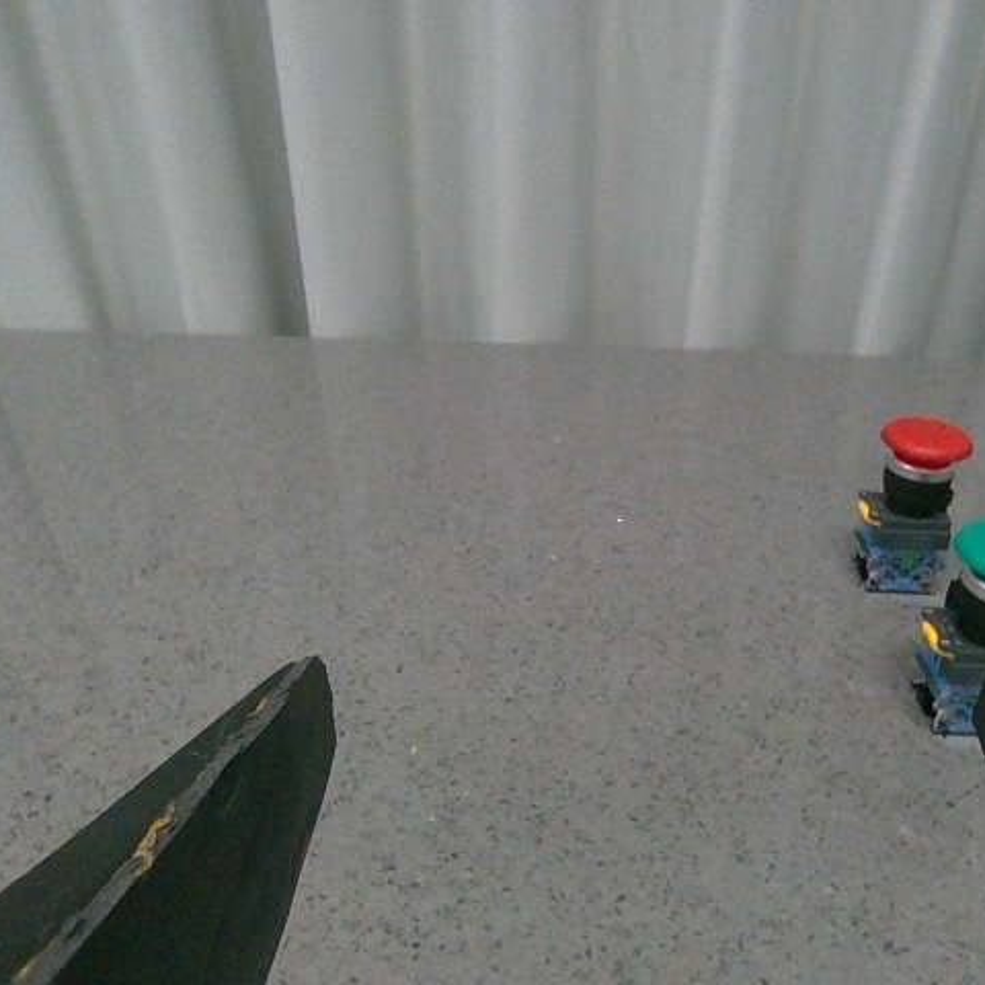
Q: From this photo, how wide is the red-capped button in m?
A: In reality, the red-capped button is 0.037 metres wide.
